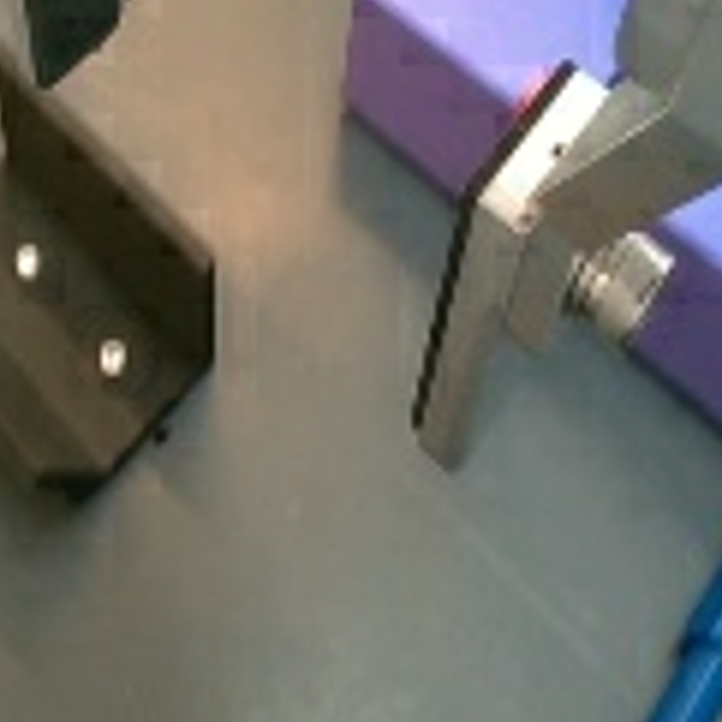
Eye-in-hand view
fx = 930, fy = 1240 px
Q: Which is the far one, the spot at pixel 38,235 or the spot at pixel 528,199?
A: The spot at pixel 38,235
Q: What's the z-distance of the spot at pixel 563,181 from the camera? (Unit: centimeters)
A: 10.8 cm
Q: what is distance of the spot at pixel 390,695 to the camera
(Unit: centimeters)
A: 31.1 cm
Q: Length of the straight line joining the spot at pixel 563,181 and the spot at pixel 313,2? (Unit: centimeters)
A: 37.4 cm
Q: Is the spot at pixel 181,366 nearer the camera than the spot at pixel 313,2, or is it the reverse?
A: The spot at pixel 181,366
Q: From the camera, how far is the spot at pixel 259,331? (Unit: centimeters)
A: 36.9 cm
